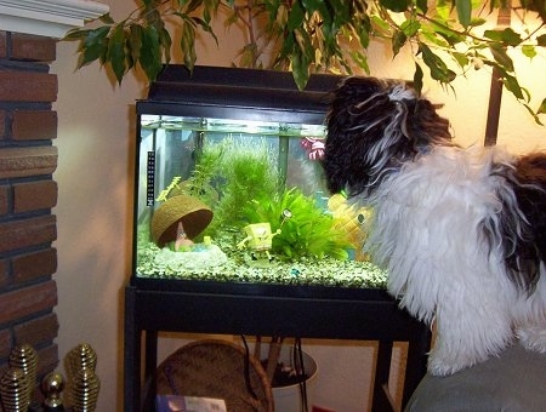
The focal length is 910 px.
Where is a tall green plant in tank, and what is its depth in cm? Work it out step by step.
Location: (300, 227)
Opposite edges: (252, 201), (347, 253)
Size in pixels = sqrt((347 - 252)^2 + (253 - 201)^2) = 108 px
True size: about 22.3 cm
Distance = focal length * true size / size in pixels = 910 * 22.3 / 108 = 187.9 cm
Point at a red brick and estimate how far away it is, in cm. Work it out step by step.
Location: (34, 125)
Opposite edges: (11, 126), (56, 124)
Size in pixels = sqrt((56 - 11)^2 + (126 - 124)^2) = 45 px
True size: about 9.1 cm
Distance = focal length * true size / size in pixels = 910 * 9.1 / 45 = 184.0 cm
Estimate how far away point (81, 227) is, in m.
2.120
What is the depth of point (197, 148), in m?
1.787
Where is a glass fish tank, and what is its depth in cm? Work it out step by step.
Location: (242, 187)
Opposite edges: (154, 83), (329, 289)
Size in pixels = sqrt((329 - 154)^2 + (289 - 83)^2) = 270 px
True size: about 54.0 cm
Distance = focal length * true size / size in pixels = 910 * 54.0 / 270 = 182.0 cm
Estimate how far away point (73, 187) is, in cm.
206.3
